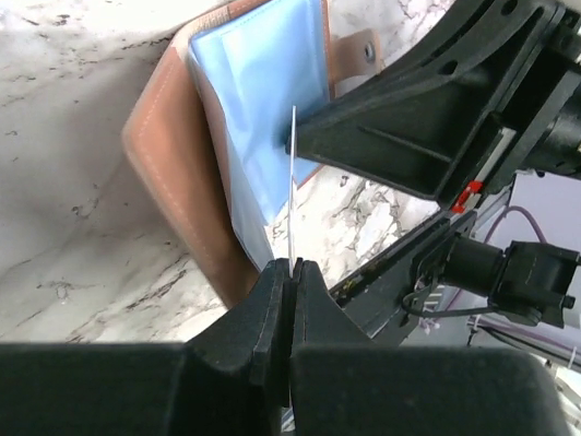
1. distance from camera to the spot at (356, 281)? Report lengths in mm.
Depth: 368 millimeters.
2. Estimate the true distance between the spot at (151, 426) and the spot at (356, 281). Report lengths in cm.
Close to 35 centimeters.
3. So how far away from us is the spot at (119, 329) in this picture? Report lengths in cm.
Its depth is about 18 centimeters.
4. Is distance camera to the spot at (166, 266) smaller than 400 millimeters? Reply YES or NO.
YES
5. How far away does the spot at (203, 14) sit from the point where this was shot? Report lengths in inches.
It's 6 inches away.
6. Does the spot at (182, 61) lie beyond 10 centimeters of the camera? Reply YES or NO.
YES
